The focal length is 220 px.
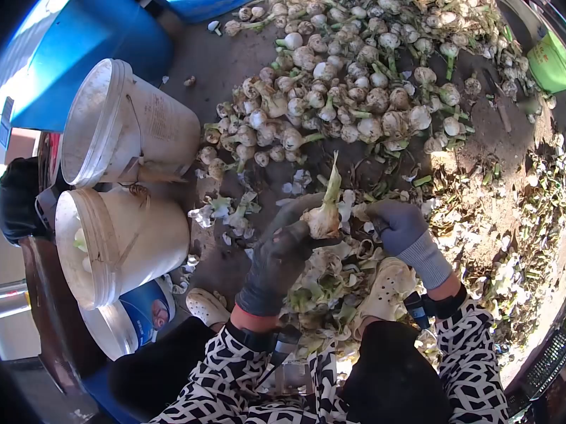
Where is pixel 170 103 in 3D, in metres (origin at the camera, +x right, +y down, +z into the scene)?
(-0.306, -0.287, 0.477)

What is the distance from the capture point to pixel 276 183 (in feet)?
1.890

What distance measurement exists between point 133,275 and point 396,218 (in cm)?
55.0

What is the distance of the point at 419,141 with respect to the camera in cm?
47.1

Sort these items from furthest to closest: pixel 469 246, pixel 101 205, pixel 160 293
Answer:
pixel 160 293, pixel 469 246, pixel 101 205

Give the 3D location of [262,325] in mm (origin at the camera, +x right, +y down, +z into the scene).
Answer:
(-31, 161, 281)

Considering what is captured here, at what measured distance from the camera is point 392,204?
28.7cm

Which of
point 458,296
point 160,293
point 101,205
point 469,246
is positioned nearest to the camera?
point 458,296

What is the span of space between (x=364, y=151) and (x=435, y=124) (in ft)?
0.744

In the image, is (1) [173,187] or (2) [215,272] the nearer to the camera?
(1) [173,187]

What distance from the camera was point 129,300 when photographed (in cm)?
48.2

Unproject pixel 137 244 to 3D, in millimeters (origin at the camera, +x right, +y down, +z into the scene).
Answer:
(-334, 75, 417)

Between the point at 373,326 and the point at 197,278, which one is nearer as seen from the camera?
the point at 373,326

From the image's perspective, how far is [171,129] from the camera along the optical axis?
0.482 meters

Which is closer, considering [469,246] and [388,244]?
[388,244]

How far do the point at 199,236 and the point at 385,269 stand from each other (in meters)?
0.533

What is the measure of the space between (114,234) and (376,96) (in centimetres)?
65.0

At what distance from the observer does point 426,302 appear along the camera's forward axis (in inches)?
10.49

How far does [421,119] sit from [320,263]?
0.430 meters

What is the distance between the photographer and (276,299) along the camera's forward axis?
0.915 feet

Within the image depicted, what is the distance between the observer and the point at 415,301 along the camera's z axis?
27.9 centimetres

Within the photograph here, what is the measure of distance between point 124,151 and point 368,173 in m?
0.575

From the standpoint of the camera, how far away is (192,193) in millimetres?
625
